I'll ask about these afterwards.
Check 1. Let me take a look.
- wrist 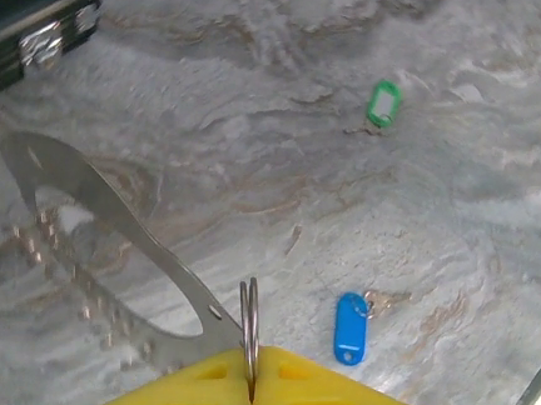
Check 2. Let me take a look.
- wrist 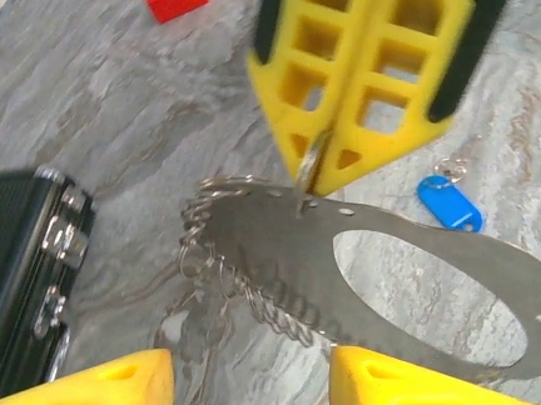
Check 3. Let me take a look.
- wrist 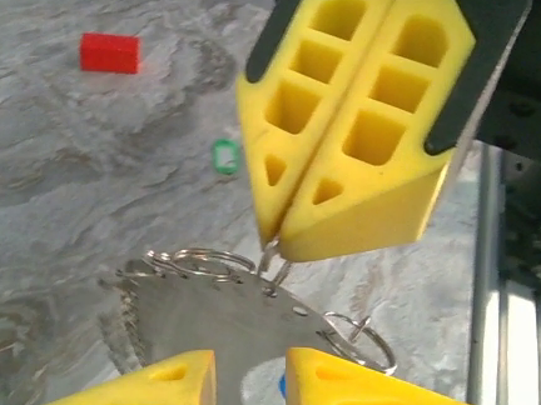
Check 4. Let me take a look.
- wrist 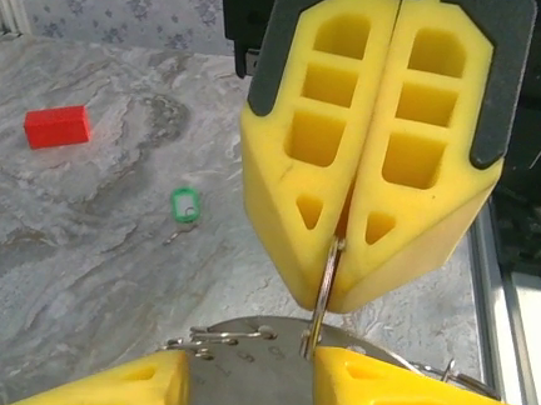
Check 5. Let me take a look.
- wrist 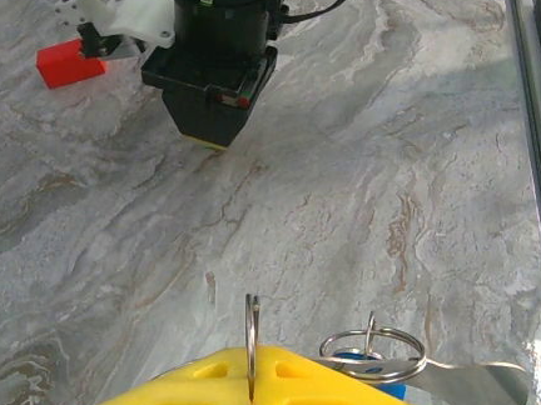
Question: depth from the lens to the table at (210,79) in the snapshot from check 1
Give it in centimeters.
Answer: 36.5 cm

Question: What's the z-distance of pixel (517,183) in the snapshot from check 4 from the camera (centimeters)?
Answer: 42.3 cm

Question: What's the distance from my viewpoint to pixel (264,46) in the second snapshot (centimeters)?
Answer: 11.7 cm

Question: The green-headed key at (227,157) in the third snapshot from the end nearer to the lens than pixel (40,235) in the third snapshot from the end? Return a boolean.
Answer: False

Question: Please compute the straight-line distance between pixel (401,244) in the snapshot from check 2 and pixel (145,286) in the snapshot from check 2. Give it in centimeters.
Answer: 18.3 cm

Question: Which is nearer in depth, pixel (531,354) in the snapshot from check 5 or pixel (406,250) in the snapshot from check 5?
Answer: Pixel (531,354) in the snapshot from check 5

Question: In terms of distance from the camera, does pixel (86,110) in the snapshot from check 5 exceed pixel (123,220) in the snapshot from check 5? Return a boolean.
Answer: True

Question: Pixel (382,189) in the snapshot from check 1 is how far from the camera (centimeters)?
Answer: 39.0 cm

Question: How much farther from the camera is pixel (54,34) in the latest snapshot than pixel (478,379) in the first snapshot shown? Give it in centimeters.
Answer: 18.0 cm

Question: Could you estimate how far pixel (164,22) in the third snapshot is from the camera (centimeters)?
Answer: 61.2 cm

